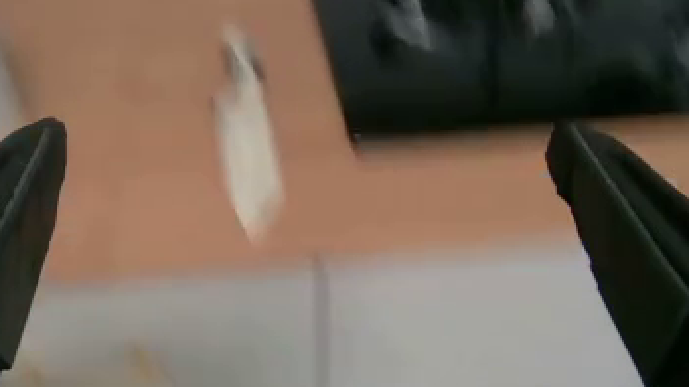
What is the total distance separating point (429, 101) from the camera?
0.564 meters

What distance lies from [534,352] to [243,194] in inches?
14.62

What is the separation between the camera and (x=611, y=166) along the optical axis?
0.114 metres

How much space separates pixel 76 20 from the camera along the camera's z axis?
0.654 m

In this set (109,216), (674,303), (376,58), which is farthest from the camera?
(376,58)

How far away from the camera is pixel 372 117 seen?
1.790 ft

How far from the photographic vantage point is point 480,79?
0.589 meters

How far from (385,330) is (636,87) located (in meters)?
0.309

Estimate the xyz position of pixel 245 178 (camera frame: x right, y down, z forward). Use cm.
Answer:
(-7.4, -1.1, 47.1)

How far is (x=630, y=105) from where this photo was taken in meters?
0.580

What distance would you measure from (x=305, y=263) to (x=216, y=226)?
0.086m

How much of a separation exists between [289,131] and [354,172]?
2.74 inches

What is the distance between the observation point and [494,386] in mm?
725

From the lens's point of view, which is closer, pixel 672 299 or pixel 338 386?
pixel 672 299

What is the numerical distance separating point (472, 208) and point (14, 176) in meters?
0.413

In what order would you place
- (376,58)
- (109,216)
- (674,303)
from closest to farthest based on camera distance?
(674,303), (109,216), (376,58)

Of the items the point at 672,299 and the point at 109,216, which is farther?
the point at 109,216

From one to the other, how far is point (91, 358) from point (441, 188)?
0.340 m

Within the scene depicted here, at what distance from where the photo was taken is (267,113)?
539mm

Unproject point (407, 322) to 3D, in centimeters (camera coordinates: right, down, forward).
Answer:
(5.4, 11.6, 60.4)

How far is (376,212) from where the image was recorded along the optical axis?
47.4cm

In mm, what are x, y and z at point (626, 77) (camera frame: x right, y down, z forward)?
(248, -104, 603)
